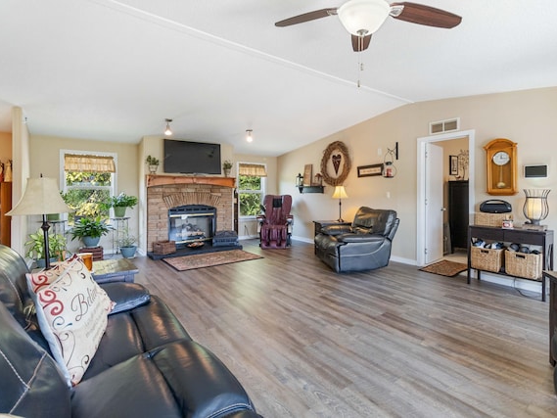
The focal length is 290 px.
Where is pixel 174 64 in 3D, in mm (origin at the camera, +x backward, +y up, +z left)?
(-3340, 1614, 1150)

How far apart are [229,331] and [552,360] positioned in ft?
7.93

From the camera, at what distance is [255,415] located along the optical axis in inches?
38.2

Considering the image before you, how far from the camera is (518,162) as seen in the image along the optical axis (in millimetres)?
3695

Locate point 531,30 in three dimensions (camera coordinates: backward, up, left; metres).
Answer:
(-2.40, 1.51, -2.14)

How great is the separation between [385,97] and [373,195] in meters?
1.80

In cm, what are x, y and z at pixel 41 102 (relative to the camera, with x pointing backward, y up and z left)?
(-402, 140, 310)

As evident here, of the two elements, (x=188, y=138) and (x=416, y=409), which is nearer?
(x=416, y=409)

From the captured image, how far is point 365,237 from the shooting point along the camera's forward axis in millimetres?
4412

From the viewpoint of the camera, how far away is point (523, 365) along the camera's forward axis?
1983 millimetres

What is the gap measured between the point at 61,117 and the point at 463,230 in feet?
24.0

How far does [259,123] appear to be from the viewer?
5647 mm

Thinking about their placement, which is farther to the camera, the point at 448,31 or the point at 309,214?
the point at 309,214

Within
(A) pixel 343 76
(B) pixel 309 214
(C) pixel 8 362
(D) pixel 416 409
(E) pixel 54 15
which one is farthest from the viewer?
(B) pixel 309 214

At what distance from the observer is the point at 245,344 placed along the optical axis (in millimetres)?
2402

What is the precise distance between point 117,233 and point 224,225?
2156 millimetres

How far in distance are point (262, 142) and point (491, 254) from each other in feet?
16.2

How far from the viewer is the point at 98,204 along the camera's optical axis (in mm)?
6048

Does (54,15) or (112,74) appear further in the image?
(112,74)

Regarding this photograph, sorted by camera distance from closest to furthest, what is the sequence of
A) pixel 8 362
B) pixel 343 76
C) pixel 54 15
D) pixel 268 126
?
1. pixel 8 362
2. pixel 54 15
3. pixel 343 76
4. pixel 268 126

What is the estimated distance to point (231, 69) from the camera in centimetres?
356

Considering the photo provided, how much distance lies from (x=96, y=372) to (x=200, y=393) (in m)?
0.57

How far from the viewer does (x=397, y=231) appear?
204 inches
